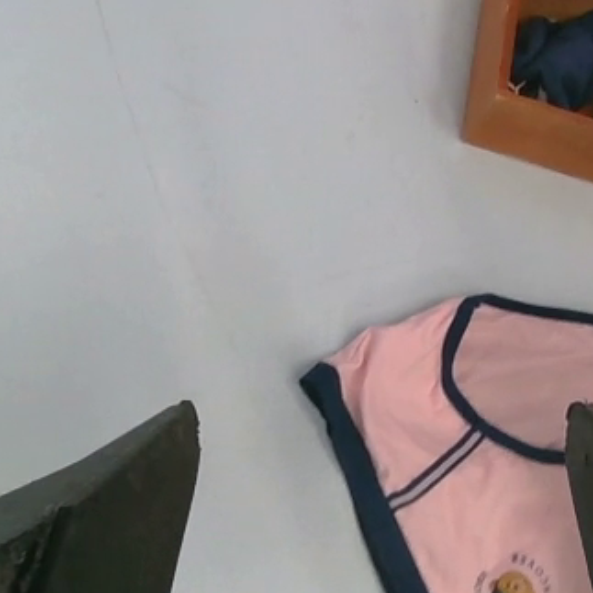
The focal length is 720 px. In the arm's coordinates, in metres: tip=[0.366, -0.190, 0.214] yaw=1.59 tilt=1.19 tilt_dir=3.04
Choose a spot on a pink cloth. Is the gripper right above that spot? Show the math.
Pink cloth: pixel (458, 395)
Spot straight below the gripper: (267, 494)
Error right in the image ≈ 0.097 m
Error up in the image ≈ 0.051 m
Image right, in the arm's axes = (cos(yaw), sin(yaw)) = (cos(1.59), sin(1.59)) = (-0.019, 1.000)
Image up, in the arm's axes = (-sin(yaw), cos(yaw)) = (-1.000, -0.019)
Move = error right × image right + error up × image up = 0.097 × (-0.019, 1.000) + 0.051 × (-1.000, -0.019) = (-0.053, 0.096) m
Goal = tip + move = (0.366, -0.190) + (-0.053, 0.096) = (0.313, -0.094) m
Length of the move = √((-0.053)² + 0.096²) = 0.110 m
Lined up (within 0.02 m)? 0.110 ≥ 0.02, so no
